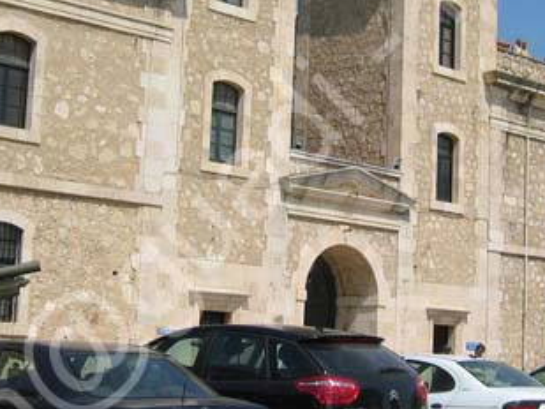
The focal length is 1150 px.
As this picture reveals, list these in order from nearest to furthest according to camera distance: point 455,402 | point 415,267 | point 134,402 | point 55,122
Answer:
point 134,402, point 455,402, point 55,122, point 415,267

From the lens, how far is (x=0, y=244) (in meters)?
18.2

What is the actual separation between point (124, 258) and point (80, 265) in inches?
35.2

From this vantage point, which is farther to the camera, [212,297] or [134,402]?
[212,297]

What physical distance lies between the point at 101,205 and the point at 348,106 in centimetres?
834

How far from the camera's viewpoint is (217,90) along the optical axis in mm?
21349

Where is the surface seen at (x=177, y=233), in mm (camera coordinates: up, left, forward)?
(-510, 1674, 20314)

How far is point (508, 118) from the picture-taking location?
27495mm

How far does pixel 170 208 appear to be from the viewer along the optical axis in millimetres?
20211

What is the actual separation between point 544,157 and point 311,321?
7.91m

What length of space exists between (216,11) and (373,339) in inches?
424

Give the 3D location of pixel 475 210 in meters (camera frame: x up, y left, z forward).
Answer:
(-0.14, -4.65, 26.35)

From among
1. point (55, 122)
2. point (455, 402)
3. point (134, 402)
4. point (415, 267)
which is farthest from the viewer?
point (415, 267)

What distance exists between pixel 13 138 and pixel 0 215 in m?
1.25

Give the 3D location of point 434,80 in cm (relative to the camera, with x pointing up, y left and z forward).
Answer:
(279, -364, 2571)

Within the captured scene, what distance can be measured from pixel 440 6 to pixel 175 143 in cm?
875

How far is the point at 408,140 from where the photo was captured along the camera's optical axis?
81.2 ft

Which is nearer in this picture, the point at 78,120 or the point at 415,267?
the point at 78,120

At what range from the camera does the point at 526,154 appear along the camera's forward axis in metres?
27.9

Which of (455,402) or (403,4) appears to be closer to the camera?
(455,402)

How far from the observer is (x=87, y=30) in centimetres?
1944

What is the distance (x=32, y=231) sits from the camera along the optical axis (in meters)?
18.5

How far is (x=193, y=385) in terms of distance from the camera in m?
10.1
